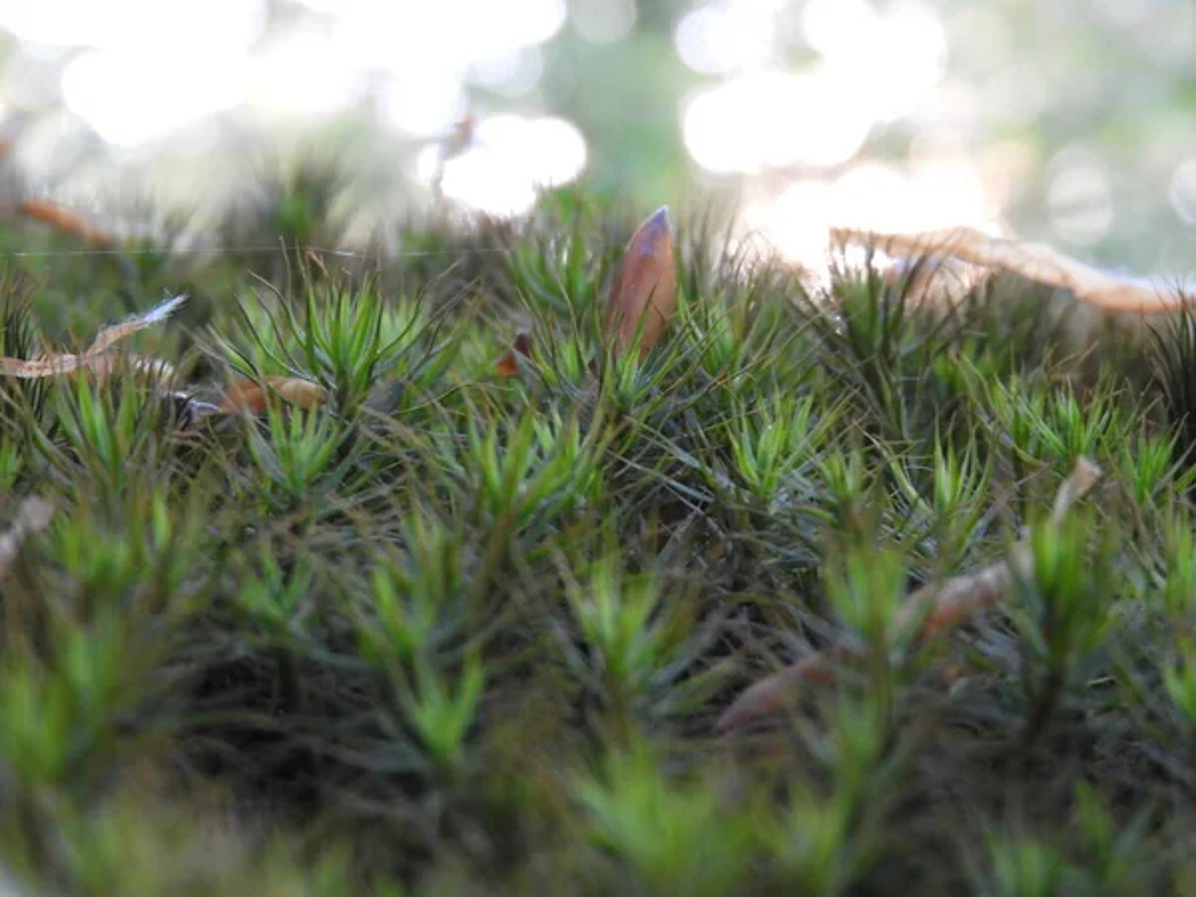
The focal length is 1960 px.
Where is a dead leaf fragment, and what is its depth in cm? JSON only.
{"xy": [915, 608], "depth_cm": 21.1}
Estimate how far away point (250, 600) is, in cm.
21.2
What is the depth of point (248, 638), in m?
0.210
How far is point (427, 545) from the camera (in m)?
0.214
